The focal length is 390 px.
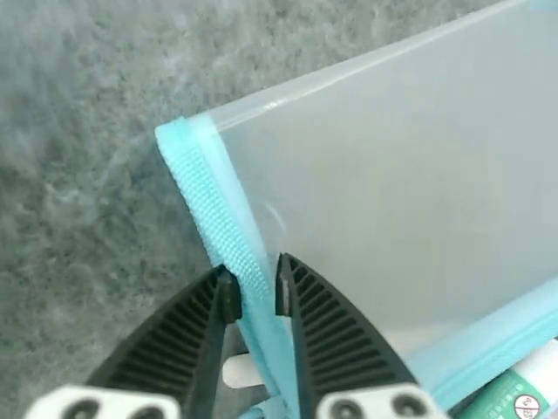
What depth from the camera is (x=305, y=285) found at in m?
0.115

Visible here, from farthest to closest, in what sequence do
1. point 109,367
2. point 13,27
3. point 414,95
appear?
point 414,95
point 13,27
point 109,367

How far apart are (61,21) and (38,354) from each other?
0.106 meters

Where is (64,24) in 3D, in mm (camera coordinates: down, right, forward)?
(-57, -69, 121)

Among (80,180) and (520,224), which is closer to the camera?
(80,180)

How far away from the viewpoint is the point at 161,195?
132mm

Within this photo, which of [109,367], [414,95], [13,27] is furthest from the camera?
[414,95]

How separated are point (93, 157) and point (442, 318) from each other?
14.3cm

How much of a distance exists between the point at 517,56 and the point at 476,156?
43 millimetres

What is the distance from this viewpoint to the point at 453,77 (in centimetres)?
15.1

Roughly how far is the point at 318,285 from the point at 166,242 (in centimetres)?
5.5

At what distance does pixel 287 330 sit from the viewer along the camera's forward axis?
0.128 metres

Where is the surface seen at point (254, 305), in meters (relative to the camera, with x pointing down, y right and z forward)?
(0.030, -0.011, 0.124)

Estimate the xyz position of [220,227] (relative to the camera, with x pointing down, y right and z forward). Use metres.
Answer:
(0.005, -0.020, 0.119)

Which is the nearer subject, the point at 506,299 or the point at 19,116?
the point at 19,116

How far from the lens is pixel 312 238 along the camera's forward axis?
144 millimetres

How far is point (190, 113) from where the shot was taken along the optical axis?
0.431 ft

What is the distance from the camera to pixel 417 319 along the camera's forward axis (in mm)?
158

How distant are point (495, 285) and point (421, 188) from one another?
5.4 cm

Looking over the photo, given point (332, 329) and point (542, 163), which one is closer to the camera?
point (332, 329)

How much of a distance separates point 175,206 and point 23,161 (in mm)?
47

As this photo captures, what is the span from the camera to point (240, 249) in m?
0.121

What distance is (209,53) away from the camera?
0.429 feet
